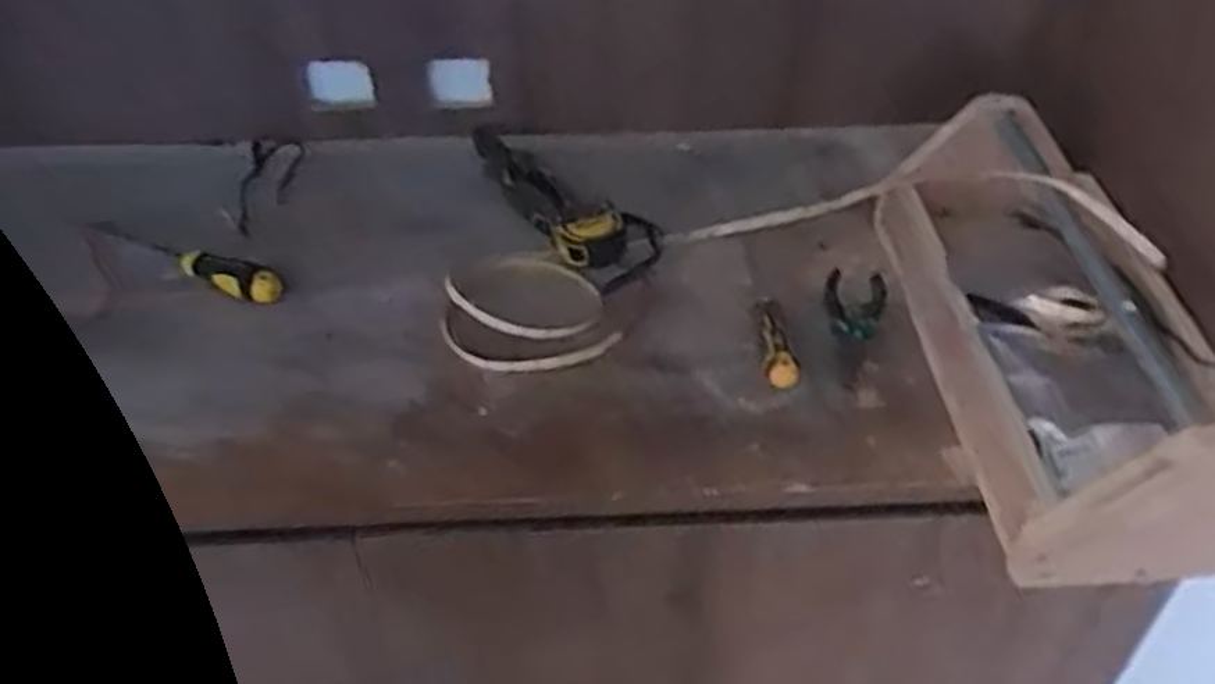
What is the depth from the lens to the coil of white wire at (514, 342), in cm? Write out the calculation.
Edges: (442, 335), (620, 319)
Physical span across the view ~ 16.5 cm
Apparent span = sqrt((620 - 442)**2 + (335 - 319)**2) = 179 px
Focal length ~ 1050 px
Depth = focal length * physical span / apparent span = 1050 * 16.5 / 179 = 96.8 cm
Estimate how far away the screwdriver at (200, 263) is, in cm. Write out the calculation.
Edges: (91, 227), (282, 279)
Physical span across the view ~ 19.5 cm
Apparent span = sqrt((282 - 91)**2 + (279 - 227)**2) = 198 px
Depth = focal length * physical span / apparent span = 1050 * 19.5 / 198 = 103.4 cm
